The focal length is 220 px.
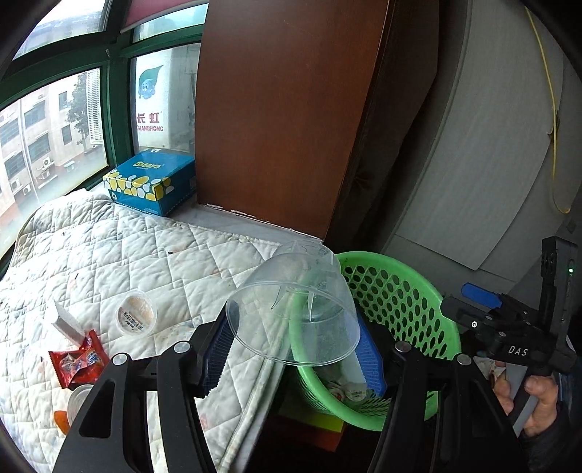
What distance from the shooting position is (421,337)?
325 millimetres

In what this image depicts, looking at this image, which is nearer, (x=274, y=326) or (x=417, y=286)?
(x=274, y=326)

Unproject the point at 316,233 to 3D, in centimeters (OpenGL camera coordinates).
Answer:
(5.1, 2.9, -44.5)

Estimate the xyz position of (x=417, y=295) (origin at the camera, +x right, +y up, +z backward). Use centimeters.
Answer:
(22.3, -8.5, -34.1)

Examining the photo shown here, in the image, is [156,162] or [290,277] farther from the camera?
[156,162]

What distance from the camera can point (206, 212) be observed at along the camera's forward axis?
46.6cm

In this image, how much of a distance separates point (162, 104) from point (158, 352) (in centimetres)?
93.8

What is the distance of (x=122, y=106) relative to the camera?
1.549 feet

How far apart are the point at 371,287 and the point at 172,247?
373mm

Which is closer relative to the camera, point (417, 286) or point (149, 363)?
point (149, 363)

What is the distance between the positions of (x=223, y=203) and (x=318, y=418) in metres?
0.497

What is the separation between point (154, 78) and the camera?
597 mm

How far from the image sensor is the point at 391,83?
44.0 cm

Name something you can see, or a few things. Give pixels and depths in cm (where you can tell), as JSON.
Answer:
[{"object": "red wrapper", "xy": [78, 364]}, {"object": "brown wooden panel", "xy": [284, 109], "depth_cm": 30.7}, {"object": "small lidded cup", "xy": [136, 315], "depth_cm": 24.4}, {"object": "green basket", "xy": [400, 291], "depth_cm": 36.3}, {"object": "white cabinet", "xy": [491, 164]}, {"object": "blue tissue box", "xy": [153, 182], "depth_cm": 37.8}]

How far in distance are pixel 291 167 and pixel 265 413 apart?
0.375 metres

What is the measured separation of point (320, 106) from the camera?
0.290 meters

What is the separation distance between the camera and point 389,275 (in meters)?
0.362

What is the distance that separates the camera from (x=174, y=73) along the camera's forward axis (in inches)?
23.81
